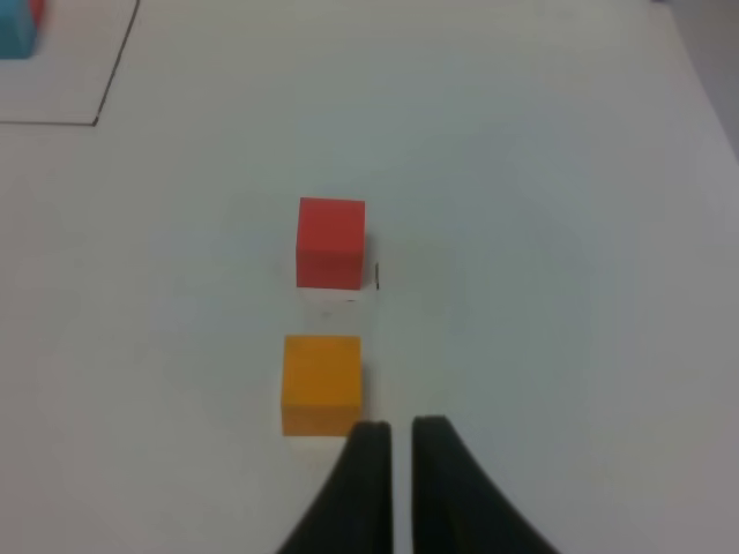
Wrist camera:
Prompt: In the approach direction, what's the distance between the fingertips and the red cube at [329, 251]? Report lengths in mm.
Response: 284 millimetres

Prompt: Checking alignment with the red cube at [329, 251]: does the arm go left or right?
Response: Left

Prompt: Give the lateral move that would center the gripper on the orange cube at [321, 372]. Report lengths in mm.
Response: 22 millimetres to the left

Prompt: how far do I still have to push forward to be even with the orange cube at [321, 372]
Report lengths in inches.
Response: 8 inches

